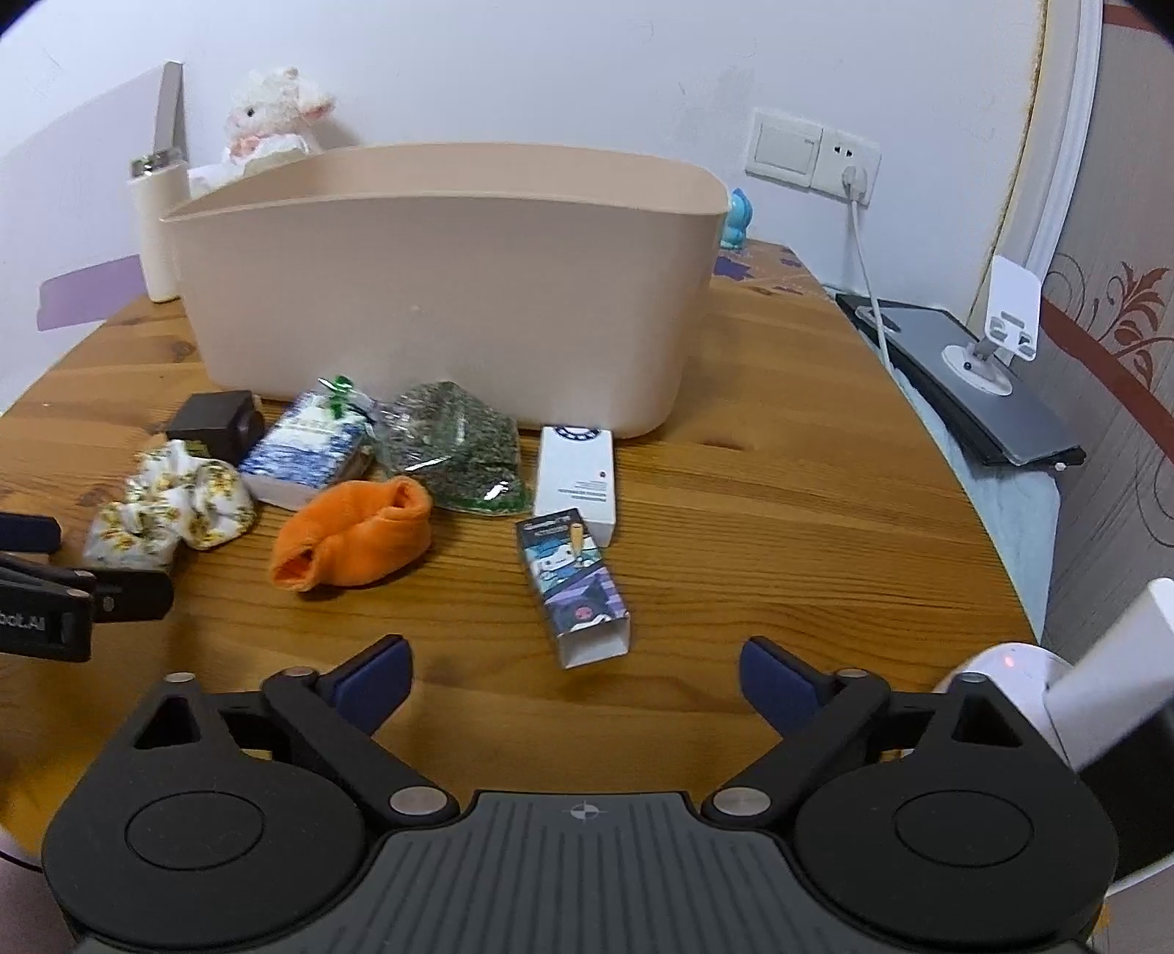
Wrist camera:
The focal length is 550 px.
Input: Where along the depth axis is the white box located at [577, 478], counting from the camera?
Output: Approximately 22.7 centimetres
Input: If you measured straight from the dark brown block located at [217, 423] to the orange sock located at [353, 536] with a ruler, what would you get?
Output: Approximately 10.2 centimetres
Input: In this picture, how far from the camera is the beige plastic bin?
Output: Approximately 20.4 centimetres
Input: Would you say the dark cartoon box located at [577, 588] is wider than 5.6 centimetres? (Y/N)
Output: N
